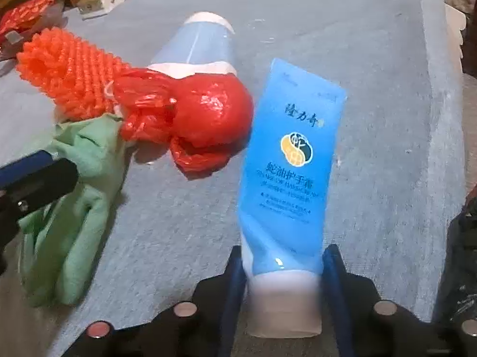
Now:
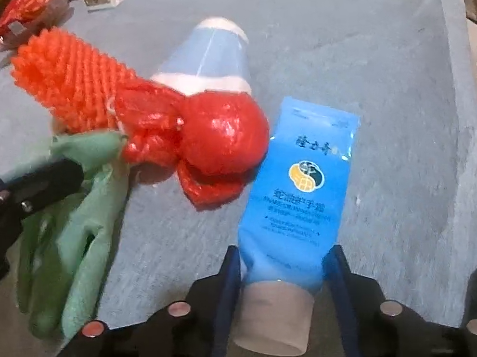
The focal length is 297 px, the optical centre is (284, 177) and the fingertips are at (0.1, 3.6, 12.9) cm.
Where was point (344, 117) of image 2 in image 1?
[330, 88]
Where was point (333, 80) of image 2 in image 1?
[314, 63]
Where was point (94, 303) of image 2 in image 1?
[91, 267]
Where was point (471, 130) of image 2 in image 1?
[444, 95]
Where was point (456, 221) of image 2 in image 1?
[430, 172]
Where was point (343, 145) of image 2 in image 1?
[330, 118]
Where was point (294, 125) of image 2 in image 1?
[284, 90]
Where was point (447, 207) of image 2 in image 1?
[421, 161]
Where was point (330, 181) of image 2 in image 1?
[318, 155]
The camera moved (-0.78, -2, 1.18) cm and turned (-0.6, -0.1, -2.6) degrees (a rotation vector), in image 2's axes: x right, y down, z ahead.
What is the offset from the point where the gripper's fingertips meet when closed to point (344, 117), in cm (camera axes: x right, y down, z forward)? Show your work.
In image 1: (330, 88)
Lens distortion: small
Without the rotation = (330, 88) rotated by (0.6, 0.1, 2.6) degrees = (335, 87)
Parallax in y = 87 - 117 = -30 px
Pixels from centre = 87 - 177 = -90 px
Depth = (focal length * move down - pixels from centre * move ahead) / parallax = (297 * (-2) - (-90) * 1.18) / (-30) = (-594 - (-106.2)) / (-30) = -487.8 / (-30) = 16.3 cm
Right of the camera ≈ 3.4 cm
Down from the camera ≈ -3.4 cm
Offset = (right, down, depth) - fingertips = (3.4, -3.4, 16.3) - (0.1, 3.6, 12.9) = (3.3, -7.0, 3.4) cm
Between the fingers? no
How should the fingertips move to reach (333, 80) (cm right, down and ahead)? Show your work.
In image 1: (314, 63)
Lens distortion: too large to triangulate
Depth ≈ 21.3 cm
Right of the camera ≈ 3.7 cm
Down from the camera ≈ -7.4 cm
Offset = (right, down, depth) - fingertips = (3.7, -7.4, 21.3) - (0.1, 3.6, 12.9) = (3.6, -11.0, 8.4) cm
Between the fingers? no
